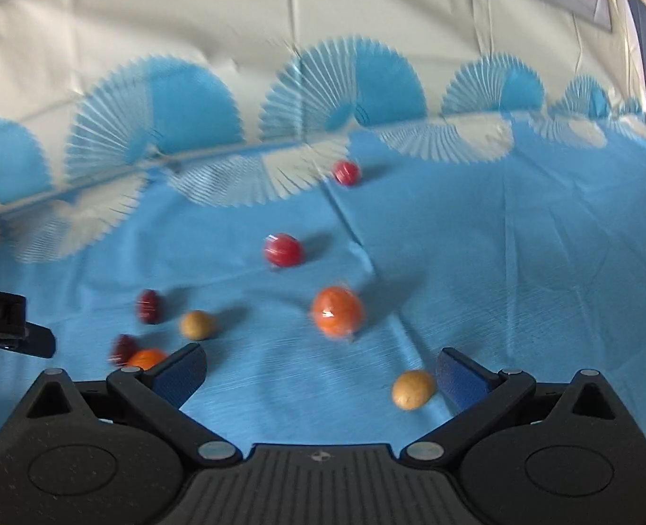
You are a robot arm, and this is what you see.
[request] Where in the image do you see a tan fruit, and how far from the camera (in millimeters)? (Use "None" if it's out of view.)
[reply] (413, 389), 206 millimetres
